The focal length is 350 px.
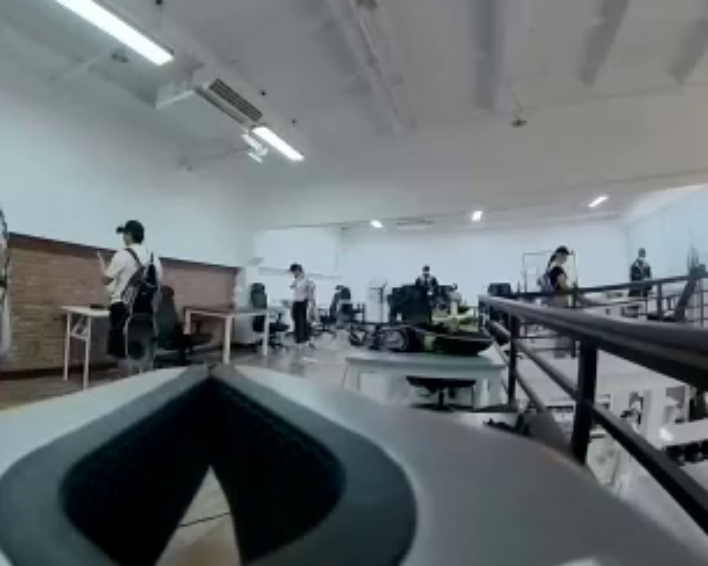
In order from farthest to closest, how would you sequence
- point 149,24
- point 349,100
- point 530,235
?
point 530,235
point 349,100
point 149,24

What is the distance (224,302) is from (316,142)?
10.155 ft

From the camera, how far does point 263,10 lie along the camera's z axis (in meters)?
2.49

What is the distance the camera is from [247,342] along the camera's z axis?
19.661ft

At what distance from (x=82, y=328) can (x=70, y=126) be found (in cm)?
223.0

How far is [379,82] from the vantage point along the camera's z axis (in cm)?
376.9

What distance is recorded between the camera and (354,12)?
255.8cm

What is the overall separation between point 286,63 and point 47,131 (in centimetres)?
274.1

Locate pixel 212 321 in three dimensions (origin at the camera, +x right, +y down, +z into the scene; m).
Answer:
(-2.053, 0.643, 5.070)

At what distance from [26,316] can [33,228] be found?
3.003 ft

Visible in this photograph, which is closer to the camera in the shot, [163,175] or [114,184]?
[114,184]

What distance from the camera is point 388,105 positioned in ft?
14.12

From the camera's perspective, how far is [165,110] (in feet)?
9.21

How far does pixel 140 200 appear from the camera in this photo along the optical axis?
365.5 cm

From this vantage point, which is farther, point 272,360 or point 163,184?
point 272,360

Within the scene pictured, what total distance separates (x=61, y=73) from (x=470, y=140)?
5597 millimetres

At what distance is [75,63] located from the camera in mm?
2256

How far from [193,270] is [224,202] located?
1273 mm

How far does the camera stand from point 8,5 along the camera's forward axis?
52.06 inches

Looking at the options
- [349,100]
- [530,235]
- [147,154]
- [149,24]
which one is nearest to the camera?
[149,24]

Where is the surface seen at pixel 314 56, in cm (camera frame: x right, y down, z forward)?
(-27.1, -238.9, 331.5)

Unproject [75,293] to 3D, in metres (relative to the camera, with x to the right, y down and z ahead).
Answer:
(-2.896, 0.269, 3.014)

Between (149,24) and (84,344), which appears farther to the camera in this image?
(84,344)
